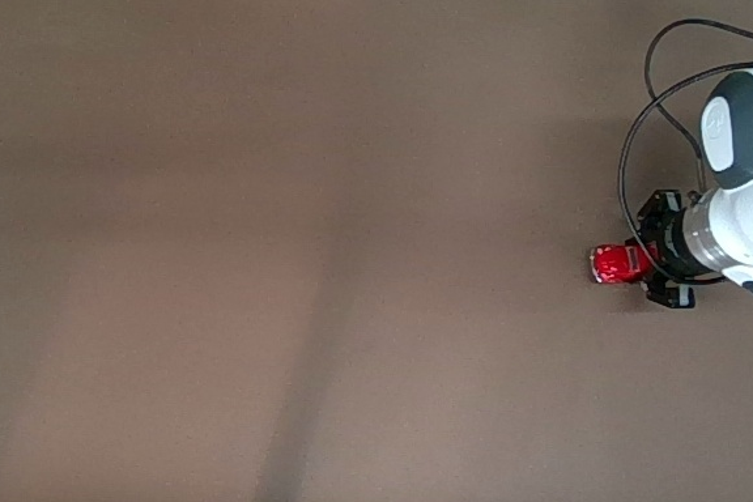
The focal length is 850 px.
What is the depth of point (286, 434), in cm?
101.5
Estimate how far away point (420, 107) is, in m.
1.150
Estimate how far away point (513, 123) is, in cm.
114.3
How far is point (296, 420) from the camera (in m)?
1.021
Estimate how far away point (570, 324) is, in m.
1.056
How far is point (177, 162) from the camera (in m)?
1.126
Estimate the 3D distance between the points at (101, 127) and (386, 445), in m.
0.548
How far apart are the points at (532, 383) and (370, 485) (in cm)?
23.3
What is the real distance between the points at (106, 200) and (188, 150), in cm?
12.6
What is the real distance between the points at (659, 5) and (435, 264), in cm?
50.4
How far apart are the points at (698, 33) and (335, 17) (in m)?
0.505
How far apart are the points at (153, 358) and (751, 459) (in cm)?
72.1
